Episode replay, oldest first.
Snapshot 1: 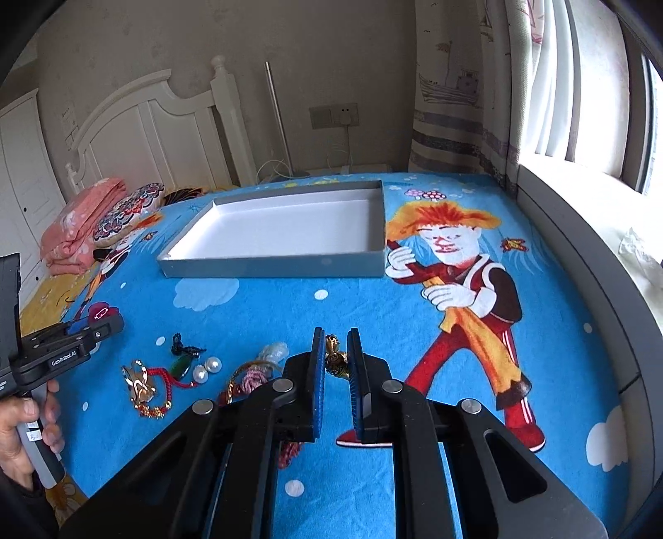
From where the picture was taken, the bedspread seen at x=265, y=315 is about 23 cm away.
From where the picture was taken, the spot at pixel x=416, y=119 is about 57 cm away.
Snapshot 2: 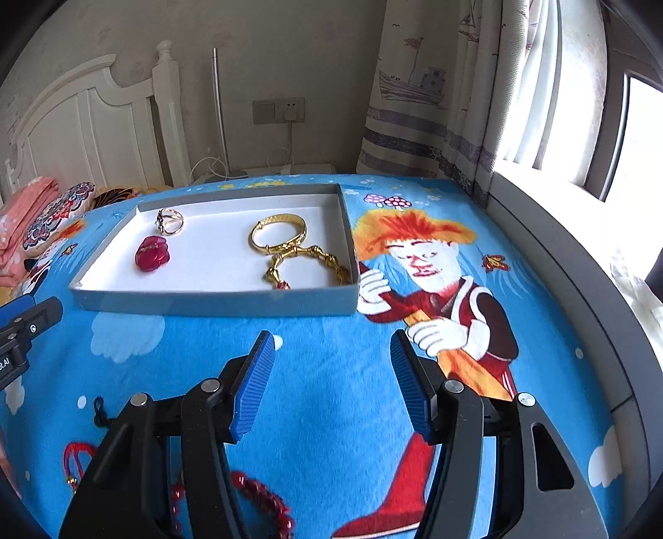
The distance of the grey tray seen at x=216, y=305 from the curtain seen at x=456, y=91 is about 52 cm.
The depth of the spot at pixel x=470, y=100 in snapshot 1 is 43 cm.
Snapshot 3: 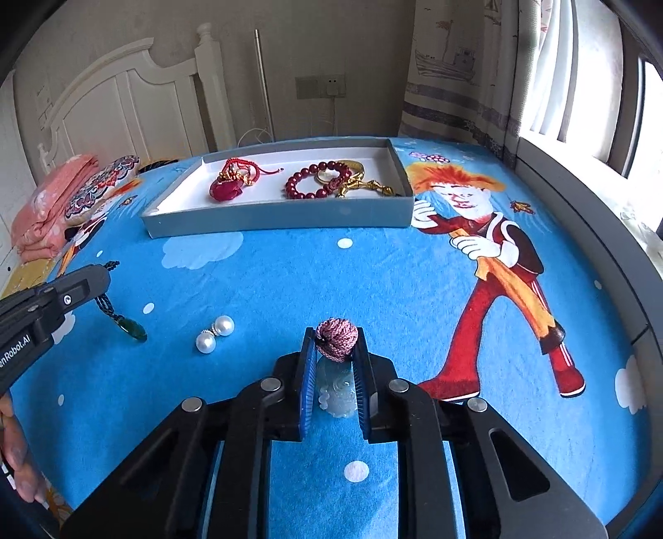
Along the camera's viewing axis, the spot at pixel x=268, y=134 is 78 cm out.
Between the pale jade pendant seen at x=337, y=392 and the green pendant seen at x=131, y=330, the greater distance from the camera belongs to the green pendant.
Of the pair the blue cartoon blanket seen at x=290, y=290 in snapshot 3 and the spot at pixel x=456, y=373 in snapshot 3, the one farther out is the blue cartoon blanket seen at x=290, y=290 in snapshot 3.
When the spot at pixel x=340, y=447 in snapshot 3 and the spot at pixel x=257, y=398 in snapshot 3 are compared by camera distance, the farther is the spot at pixel x=340, y=447 in snapshot 3.
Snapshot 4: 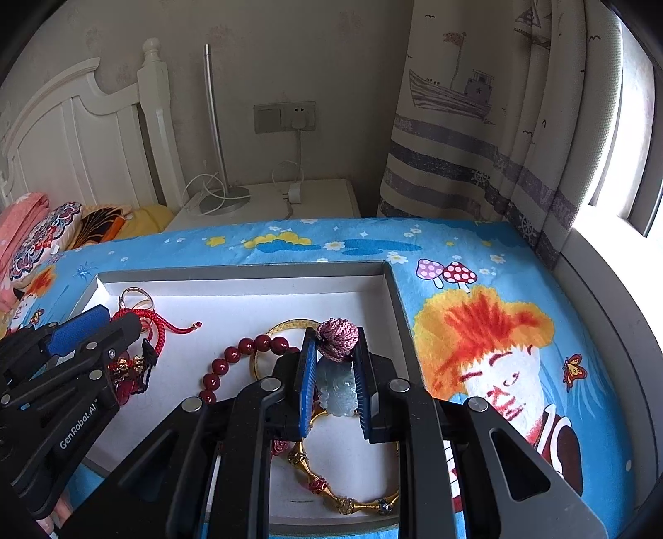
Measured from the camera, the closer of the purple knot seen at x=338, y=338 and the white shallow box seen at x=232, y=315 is the purple knot.
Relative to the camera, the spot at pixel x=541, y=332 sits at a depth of 17 cm.
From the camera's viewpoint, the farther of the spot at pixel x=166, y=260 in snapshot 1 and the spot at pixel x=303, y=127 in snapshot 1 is the spot at pixel x=303, y=127 in snapshot 1.
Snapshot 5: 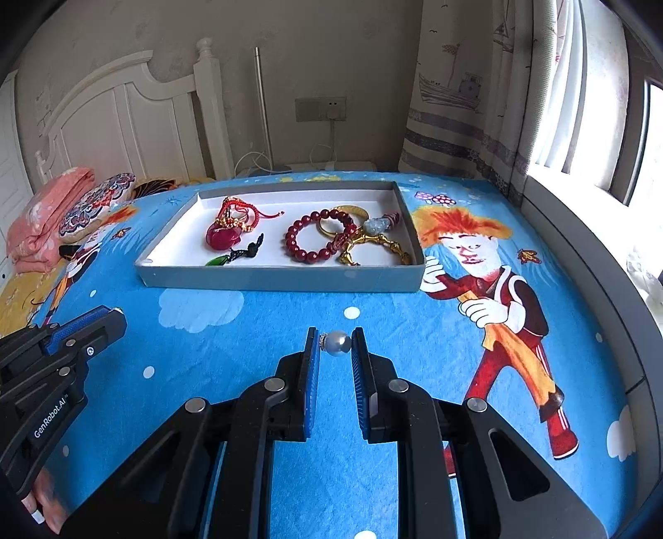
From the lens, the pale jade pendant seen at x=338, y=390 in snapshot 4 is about 11 cm away.
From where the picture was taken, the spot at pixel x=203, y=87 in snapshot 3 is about 64 cm away.
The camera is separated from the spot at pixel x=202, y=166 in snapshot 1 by 93 cm.
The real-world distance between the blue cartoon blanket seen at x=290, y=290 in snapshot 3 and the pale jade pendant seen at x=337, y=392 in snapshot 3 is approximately 9 cm.
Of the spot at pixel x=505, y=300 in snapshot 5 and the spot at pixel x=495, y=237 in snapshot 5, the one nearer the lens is the spot at pixel x=505, y=300 in snapshot 5.
